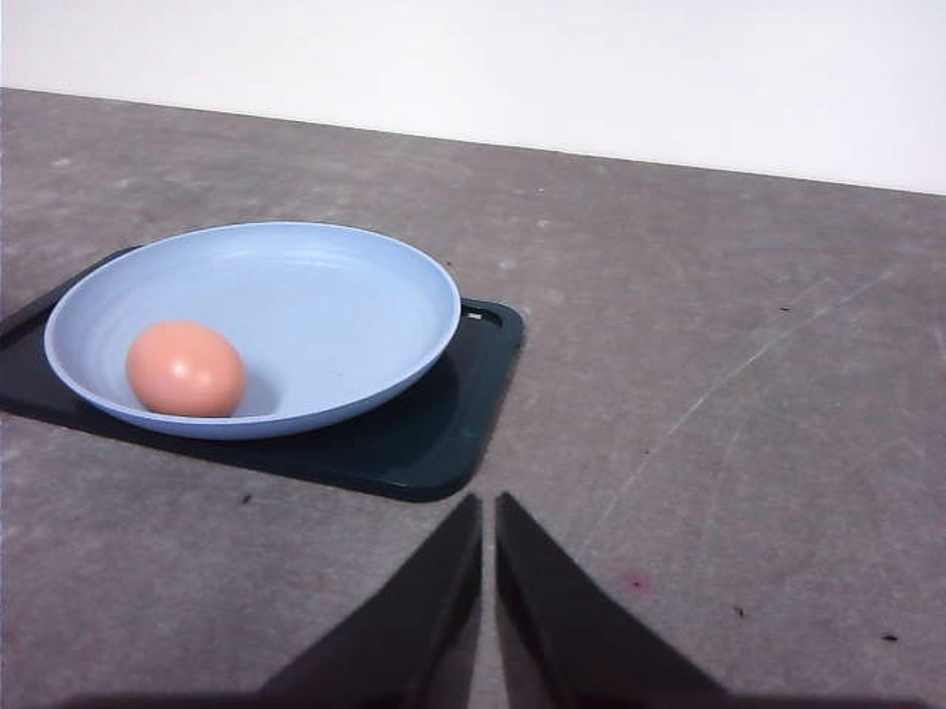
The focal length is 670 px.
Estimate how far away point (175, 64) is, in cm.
72.8
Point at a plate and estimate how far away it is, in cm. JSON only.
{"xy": [336, 313], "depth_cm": 38.1}
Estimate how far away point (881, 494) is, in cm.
30.1
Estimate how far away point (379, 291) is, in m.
0.40
